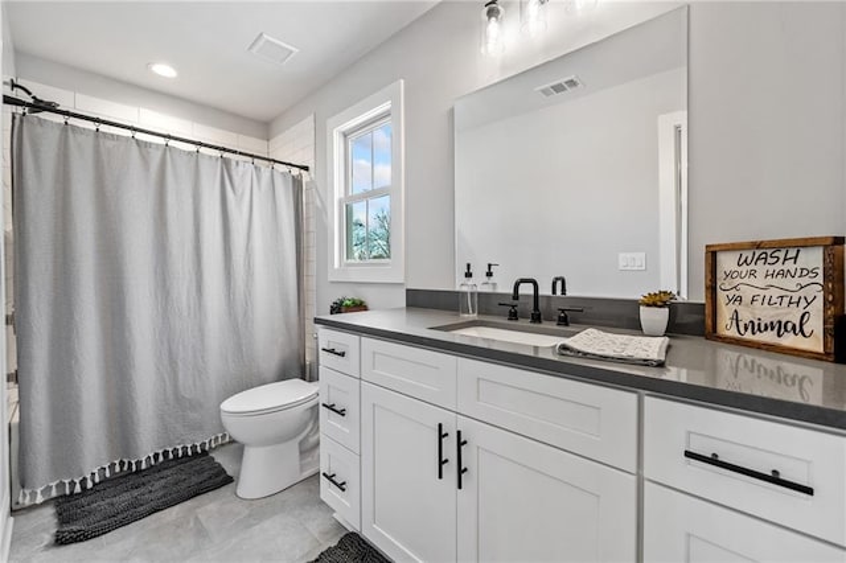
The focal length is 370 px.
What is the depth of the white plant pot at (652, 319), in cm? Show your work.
Edge pixels: (654, 306), (654, 336)
Physical size ≈ 9.3 cm
Size in the image = 336 - 306 = 30 px
Distance from the camera = focal length × physical size / size in the image = 370 × 9.3 / 30 = 114.7 cm
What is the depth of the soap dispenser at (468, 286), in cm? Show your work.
Edge pixels: (468, 262), (468, 316)
Physical size ≈ 25.1 cm
Size in the image = 316 - 262 = 54 px
Distance from the camera = focal length × physical size / size in the image = 370 × 25.1 / 54 = 172.0 cm
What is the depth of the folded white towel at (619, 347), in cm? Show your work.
Edge pixels: (557, 344), (666, 356)
Physical size ≈ 27.0 cm
Size in the image = √((666 - 557)² + (356 - 344)²) = 110 px
Distance from the camera = focal length × physical size / size in the image = 370 × 27.0 / 110 = 90.8 cm
